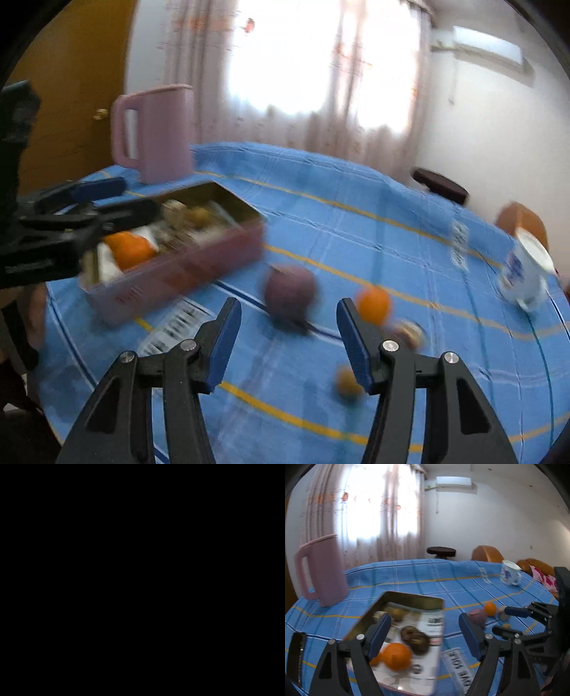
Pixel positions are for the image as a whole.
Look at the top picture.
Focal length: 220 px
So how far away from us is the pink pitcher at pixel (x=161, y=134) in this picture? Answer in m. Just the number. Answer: 0.348
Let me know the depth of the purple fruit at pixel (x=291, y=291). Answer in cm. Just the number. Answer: 15.5
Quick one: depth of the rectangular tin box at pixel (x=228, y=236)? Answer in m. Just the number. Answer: 0.197
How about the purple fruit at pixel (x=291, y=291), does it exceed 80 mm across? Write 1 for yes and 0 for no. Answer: 0
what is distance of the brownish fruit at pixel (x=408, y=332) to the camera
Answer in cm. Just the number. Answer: 14.3
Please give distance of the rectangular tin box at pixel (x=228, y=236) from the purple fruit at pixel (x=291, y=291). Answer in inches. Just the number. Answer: 3.2
